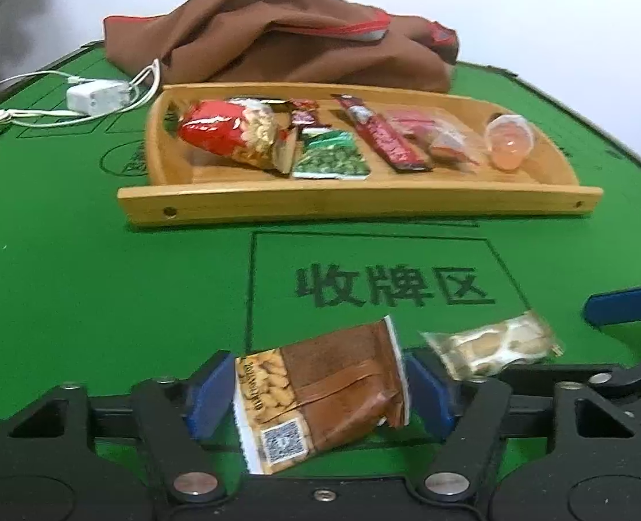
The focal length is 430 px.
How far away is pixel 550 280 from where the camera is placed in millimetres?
250

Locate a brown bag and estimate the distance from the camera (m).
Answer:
(286,43), 0.438 m

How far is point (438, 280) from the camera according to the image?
9.45 inches

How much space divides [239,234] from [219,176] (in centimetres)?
6.1

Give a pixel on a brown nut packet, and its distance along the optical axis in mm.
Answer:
(327, 399), 147 mm

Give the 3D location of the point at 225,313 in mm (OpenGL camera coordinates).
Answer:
(-46, -25, -203)

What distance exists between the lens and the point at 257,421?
13.8 centimetres

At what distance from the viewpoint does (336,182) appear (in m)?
0.262

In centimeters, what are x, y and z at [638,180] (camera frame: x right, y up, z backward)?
(43.0, 10.7, -45.5)

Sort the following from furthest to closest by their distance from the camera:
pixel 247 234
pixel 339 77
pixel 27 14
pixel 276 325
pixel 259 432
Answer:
pixel 27 14 > pixel 339 77 > pixel 247 234 > pixel 276 325 > pixel 259 432

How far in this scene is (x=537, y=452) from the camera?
148mm

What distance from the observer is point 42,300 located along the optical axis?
0.629 ft

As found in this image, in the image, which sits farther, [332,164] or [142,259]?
[332,164]

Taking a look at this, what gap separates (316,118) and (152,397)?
12.41 inches

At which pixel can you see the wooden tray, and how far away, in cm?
[355, 204], 26.9 cm

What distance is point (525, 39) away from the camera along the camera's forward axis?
870mm

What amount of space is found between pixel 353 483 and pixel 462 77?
0.839 metres

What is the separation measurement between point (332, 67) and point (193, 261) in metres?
0.325

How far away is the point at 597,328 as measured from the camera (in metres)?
0.217
